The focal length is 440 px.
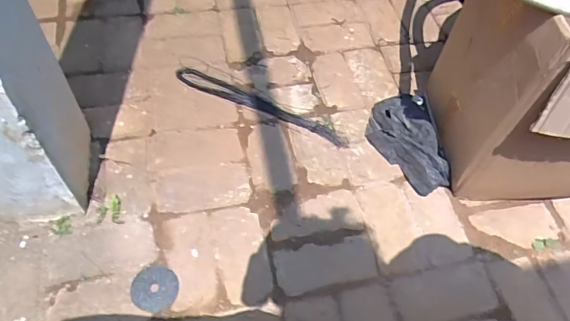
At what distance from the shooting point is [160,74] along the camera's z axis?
1.180 metres

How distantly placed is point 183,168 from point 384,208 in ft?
1.531

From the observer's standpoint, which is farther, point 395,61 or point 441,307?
point 395,61

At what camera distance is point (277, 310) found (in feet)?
2.788

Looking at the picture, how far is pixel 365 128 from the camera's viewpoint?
3.648ft

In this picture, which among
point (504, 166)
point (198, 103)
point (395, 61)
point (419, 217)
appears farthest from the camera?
point (395, 61)

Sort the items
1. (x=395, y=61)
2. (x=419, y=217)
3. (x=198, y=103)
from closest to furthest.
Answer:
(x=419, y=217), (x=198, y=103), (x=395, y=61)

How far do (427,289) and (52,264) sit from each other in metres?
0.746

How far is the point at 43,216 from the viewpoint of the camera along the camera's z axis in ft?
2.979

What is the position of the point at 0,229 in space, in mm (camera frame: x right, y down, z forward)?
(-575, 139, 896)

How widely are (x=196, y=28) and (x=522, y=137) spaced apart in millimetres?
907

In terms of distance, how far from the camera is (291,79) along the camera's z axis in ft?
3.975

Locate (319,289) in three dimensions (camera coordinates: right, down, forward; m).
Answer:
(0.069, 0.256, 0.883)

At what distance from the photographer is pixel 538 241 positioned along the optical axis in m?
0.978

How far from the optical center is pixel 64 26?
1.265m

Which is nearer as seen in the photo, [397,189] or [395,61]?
[397,189]

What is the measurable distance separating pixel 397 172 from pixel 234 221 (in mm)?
405

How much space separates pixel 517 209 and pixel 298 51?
70.3 cm

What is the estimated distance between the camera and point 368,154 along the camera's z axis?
1.072 meters

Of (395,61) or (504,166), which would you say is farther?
(395,61)

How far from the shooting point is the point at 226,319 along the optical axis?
2.745ft

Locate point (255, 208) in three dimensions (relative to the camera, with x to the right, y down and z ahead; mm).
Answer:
(-64, 106, 971)

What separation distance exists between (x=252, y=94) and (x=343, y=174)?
0.321 metres
